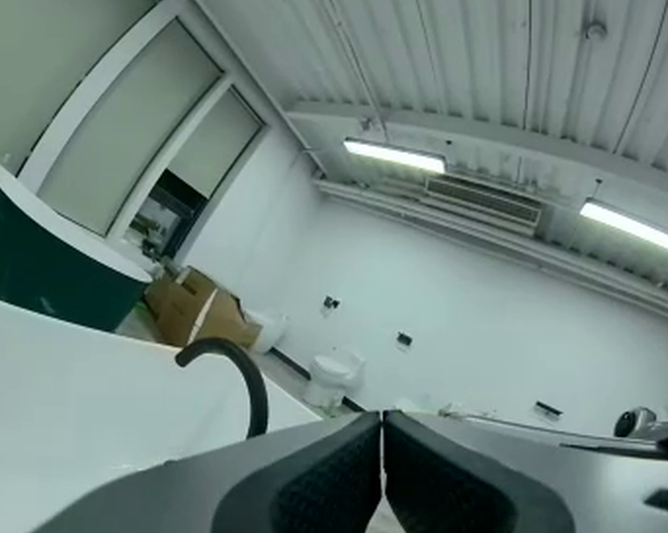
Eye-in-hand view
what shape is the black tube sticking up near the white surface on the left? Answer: It's curved over at the top like a hook.
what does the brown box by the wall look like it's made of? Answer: It looks like cardboard.
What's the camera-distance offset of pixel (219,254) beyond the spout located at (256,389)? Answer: 3.29 m
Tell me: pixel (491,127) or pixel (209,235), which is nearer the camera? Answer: pixel (491,127)
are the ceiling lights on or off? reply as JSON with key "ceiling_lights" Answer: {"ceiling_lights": "on"}
